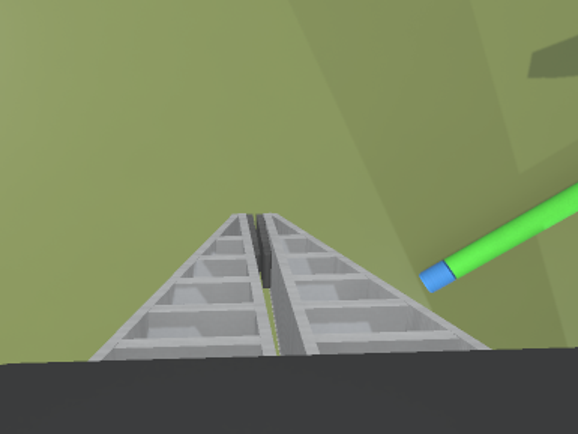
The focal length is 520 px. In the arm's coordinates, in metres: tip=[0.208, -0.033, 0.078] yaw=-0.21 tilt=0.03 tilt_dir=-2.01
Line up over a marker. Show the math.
Marker: at (560, 206)
Going straight down, the gripper lands at: (236, 118)
Gap right in the image ≈ 0.149 m
Gap up in the image ≈ -0.041 m
Image right, in the arm's axes = (cos(yaw), sin(yaw)) = (cos(-0.21), sin(-0.21)) = (0.978, -0.208)
Image up, in the arm's axes = (-sin(yaw), cos(yaw)) = (0.208, 0.978)
Move = gap right × image right + gap up × image up = 0.149 × (0.978, -0.208) + (-0.041) × (0.208, 0.978) = (0.137, -0.071) m
New position = tip + move = (0.208, -0.033) + (0.137, -0.071) = (0.345, -0.104) m
Distance to move = √(0.137² + (-0.071)²) = 0.154 m
Already lined up (within 0.02 m)? 0.154 ≥ 0.02, so no
